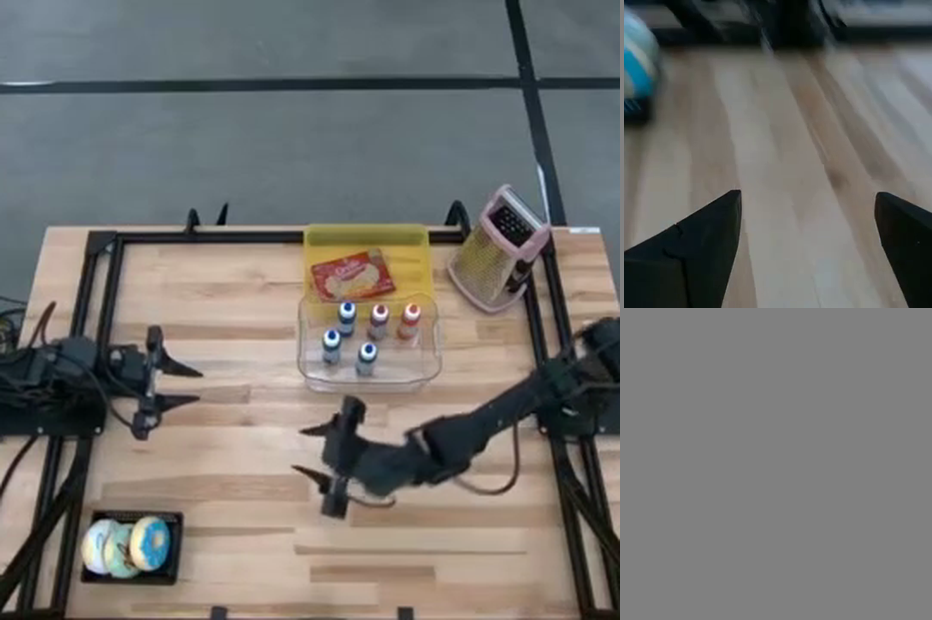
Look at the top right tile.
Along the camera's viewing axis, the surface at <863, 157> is 0.299 m out.
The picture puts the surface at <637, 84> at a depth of 0.285 m.
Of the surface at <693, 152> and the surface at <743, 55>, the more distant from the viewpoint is the surface at <743, 55>.
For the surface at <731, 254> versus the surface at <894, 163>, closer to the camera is the surface at <731, 254>.
